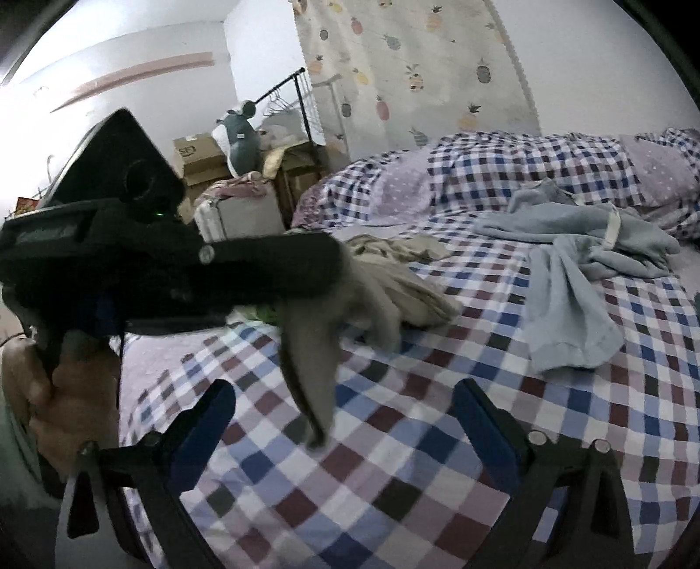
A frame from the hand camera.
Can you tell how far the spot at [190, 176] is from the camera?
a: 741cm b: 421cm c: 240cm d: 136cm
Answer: d
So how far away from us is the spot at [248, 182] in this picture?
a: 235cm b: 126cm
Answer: b
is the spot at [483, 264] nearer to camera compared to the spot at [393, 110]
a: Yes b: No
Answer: a
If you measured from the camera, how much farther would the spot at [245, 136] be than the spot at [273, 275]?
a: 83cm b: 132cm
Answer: b
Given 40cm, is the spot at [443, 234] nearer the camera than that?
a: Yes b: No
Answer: b
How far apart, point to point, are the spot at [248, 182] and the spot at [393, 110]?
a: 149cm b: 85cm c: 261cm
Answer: b
